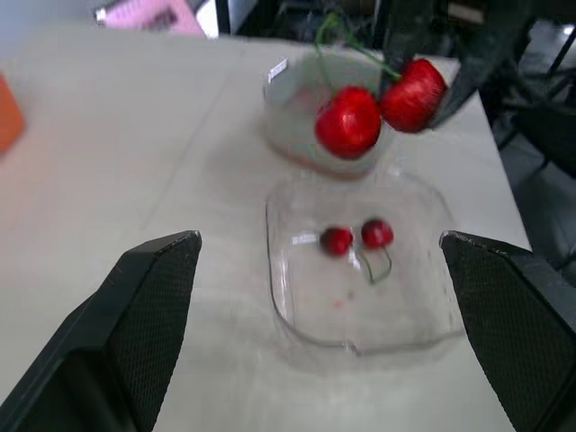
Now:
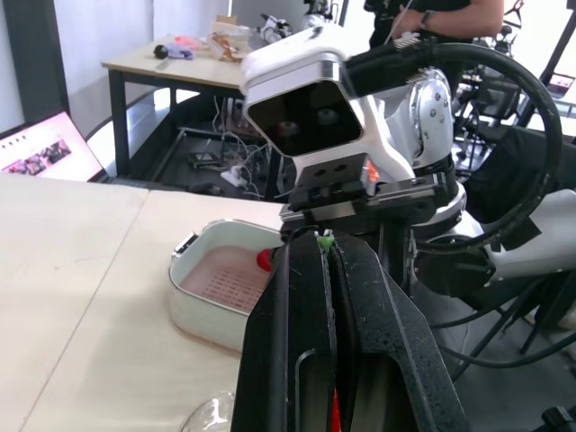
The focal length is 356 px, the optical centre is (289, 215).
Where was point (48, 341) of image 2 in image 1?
[171, 152]
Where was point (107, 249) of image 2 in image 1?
[213, 89]
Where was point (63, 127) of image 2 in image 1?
out of view
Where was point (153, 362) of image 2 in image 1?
[253, 172]
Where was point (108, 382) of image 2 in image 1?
[218, 183]
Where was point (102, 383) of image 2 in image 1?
[213, 183]
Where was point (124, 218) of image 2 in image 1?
[227, 64]
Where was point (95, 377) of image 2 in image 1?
[208, 178]
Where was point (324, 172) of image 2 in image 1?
out of view
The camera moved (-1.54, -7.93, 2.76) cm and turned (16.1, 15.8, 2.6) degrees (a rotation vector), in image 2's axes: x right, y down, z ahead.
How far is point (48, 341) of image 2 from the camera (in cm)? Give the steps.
Match in image 1: (171, 152)
Lens distortion: small
Without the rotation = (171, 152) rotated by (-16.1, -15.8, -2.6) degrees = (48, 260)
Disparity in y = 260 - 341 = -81 px
Pixels from centre = 260 - 215 = 45 px
Depth = (focal length * move down - pixels from centre * move ahead) / disparity = (356 * (-7.93) - 45 * 2.76) / (-81) = (-2823.08 - 124.2) / (-81) = -2947.28 / (-81) = 36.4 cm
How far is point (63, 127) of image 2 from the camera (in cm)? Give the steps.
Match in image 1: out of view, so can't triangulate
Depth by eye: about 92.4 cm
